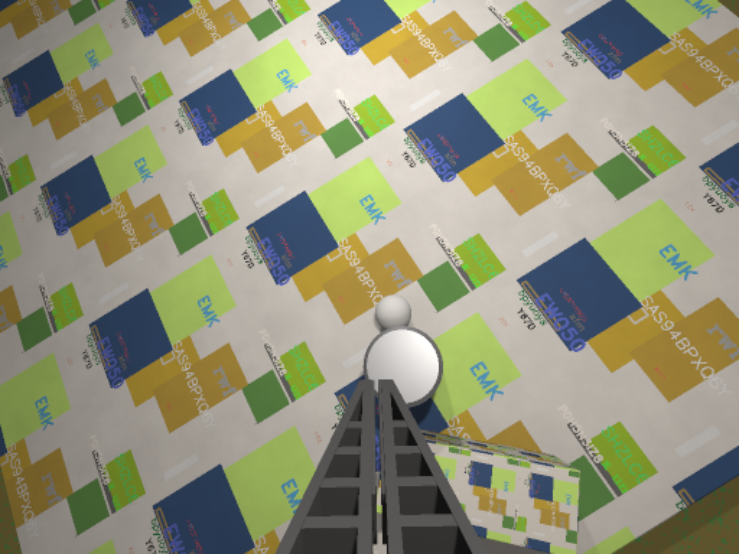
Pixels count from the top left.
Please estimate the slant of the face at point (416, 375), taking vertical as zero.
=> 90°.
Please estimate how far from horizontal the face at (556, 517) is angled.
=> 0°.
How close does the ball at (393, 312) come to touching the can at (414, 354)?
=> 0.8 centimetres.
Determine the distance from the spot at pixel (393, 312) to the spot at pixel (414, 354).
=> 8.8 centimetres.
